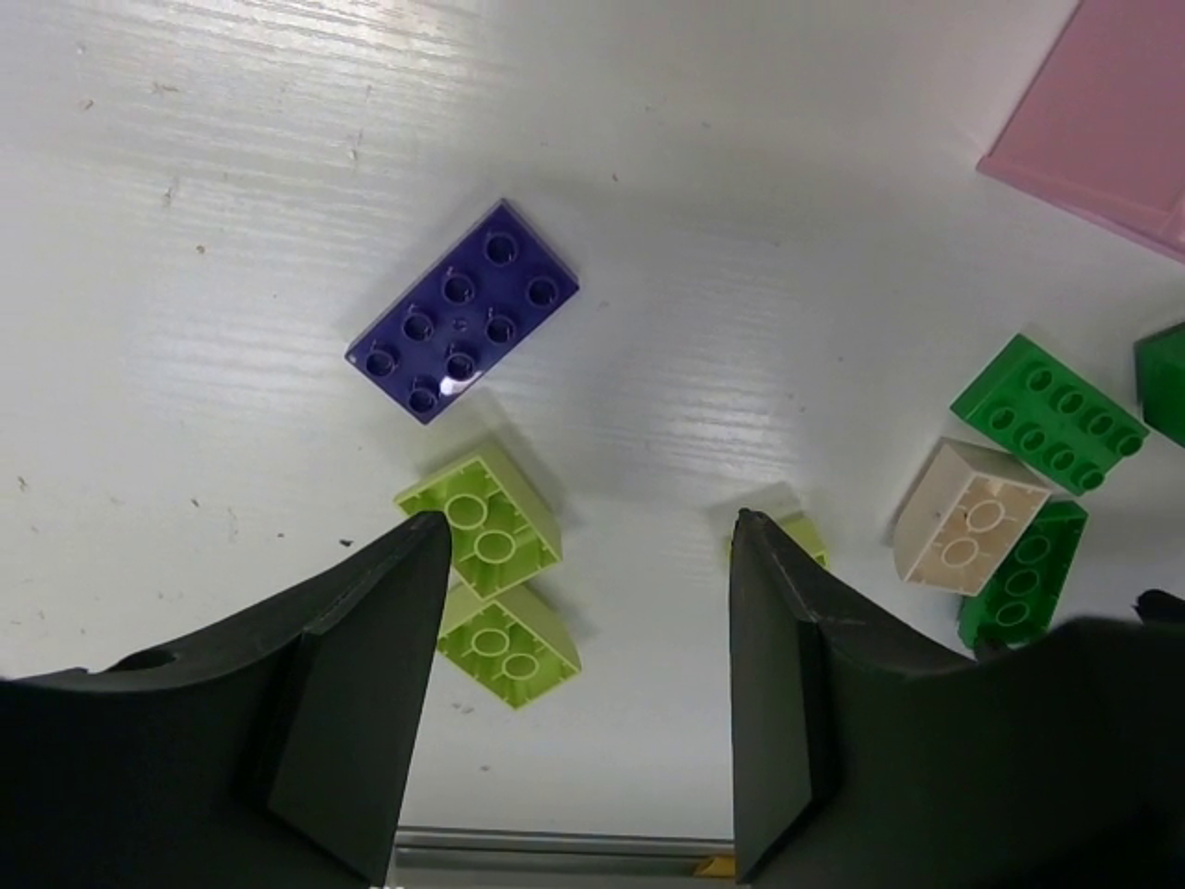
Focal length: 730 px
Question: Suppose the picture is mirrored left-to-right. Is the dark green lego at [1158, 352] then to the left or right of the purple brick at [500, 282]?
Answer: left

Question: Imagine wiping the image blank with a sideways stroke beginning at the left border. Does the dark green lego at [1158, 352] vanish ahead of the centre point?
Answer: no

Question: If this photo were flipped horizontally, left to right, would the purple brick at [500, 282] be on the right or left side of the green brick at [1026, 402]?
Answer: right

